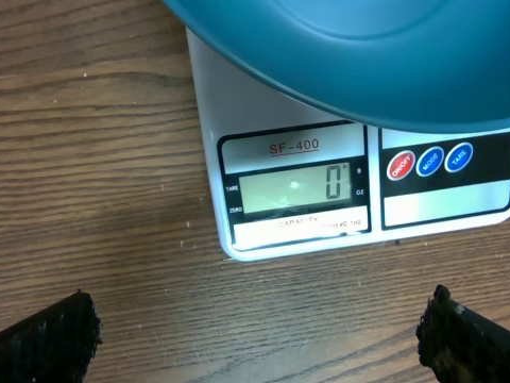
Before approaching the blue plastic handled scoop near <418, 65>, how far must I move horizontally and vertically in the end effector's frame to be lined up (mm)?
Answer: right by 61 / up by 58
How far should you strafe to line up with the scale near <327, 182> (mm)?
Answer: right by 29
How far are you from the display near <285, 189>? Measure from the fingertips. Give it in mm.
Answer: 76
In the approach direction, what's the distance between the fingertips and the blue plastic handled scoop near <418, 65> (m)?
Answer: 0.075
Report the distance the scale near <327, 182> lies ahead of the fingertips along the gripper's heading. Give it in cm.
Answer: 7.7
